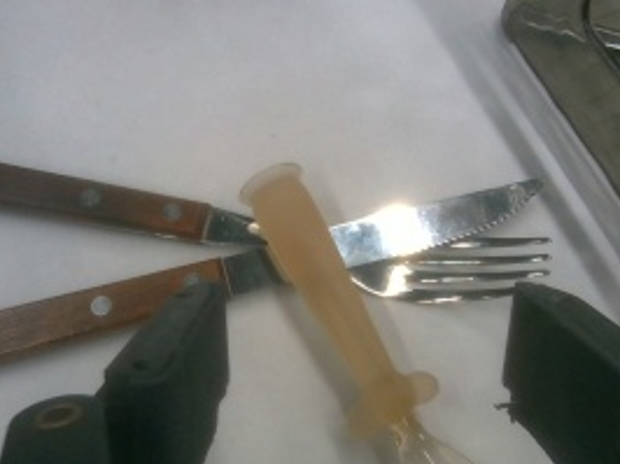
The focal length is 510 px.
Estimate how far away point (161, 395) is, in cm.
6.8
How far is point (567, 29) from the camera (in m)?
0.165
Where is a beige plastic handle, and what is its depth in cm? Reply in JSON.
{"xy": [276, 192], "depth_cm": 15.1}
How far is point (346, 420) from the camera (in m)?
0.150
